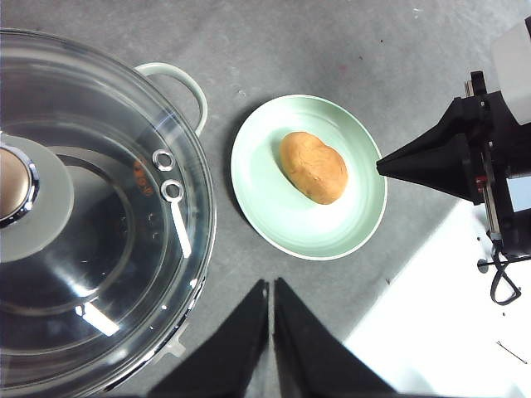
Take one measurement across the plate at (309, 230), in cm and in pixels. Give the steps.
Actual size ≈ 20.3 cm
Endpoints: (289, 96), (327, 259)
Size in pixels = √((327 - 289)² + (259 - 96)²) = 167 px
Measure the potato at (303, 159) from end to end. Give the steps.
Actual size ≈ 9.1 cm
Endpoints: (280, 143), (343, 189)
Size in pixels = √((343 - 280)² + (189 - 143)²) = 78 px
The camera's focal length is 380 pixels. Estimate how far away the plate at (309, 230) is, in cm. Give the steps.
Depth = focal length × actual size / size in pixels = 380 × 20.3 / 167 = 46.2 cm
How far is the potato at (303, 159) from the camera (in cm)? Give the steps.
Depth = focal length × actual size / size in pixels = 380 × 9.1 / 78 = 44.3 cm
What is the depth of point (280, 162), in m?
0.463
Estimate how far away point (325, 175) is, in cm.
42.6
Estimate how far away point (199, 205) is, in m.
0.274
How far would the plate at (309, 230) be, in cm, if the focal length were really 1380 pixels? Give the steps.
Depth = focal length × actual size / size in pixels = 1380 × 20.3 / 167 = 167.7 cm
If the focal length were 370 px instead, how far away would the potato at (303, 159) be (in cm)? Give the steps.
Depth = focal length × actual size / size in pixels = 370 × 9.1 / 78 = 43.2 cm
